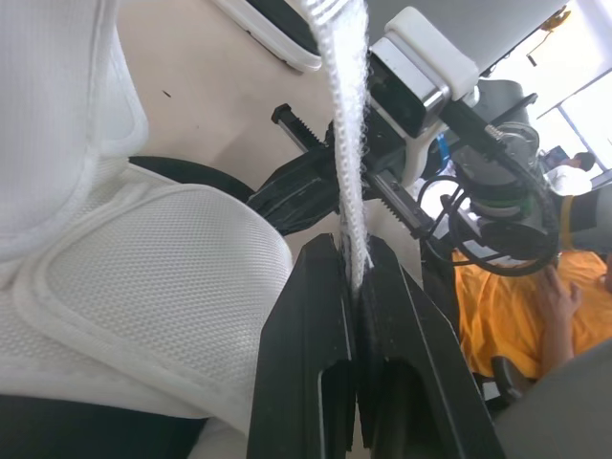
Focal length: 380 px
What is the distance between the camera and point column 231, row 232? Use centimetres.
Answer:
12.5
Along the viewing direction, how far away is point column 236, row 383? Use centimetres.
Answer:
8.6
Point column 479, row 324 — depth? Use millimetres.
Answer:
905
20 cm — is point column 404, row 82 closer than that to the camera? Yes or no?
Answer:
Yes
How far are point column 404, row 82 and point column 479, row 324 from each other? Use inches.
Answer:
35.1
